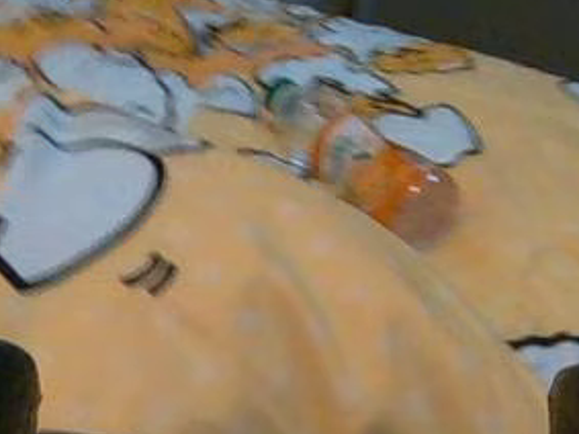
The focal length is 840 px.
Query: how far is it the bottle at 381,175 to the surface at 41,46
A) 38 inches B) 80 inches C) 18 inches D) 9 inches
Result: C
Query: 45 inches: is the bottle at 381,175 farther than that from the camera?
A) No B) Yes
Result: A
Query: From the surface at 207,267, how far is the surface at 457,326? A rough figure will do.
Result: 4 inches
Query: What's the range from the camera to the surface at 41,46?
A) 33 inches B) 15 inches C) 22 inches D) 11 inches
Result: A
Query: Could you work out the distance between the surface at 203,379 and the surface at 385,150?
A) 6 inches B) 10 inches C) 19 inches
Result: B
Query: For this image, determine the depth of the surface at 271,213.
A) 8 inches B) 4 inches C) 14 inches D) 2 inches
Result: C
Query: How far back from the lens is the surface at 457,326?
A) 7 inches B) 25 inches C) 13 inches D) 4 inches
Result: C
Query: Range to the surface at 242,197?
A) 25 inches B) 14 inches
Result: B
